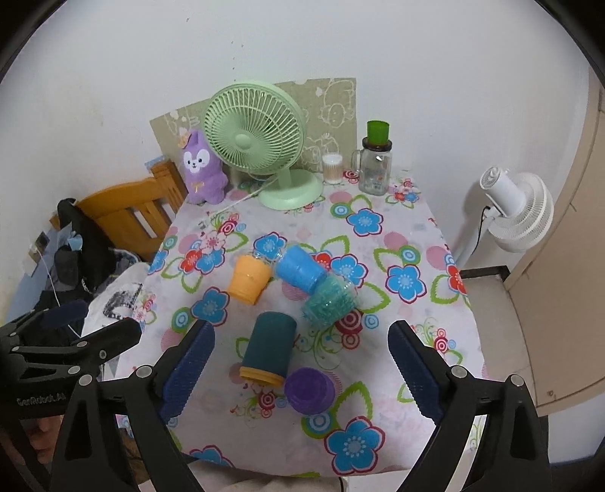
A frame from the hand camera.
* **point (117, 226) depth from viewpoint (millimeters):** 782
* **depth reading for point (221, 298) (millimeters):** 432
* **distance camera to point (224, 142) (millimeters):** 397
* **distance from point (100, 258) to point (410, 232) (millimeters):** 1200
* **point (379, 177) distance from lens (millimeters):** 517
* **proximity winner point (100, 258) vs point (410, 232):** point (410, 232)
* **point (243, 425) depth (millimeters):** 280
* **Euclidean point (379, 177)–point (224, 142) (millimeters):** 362
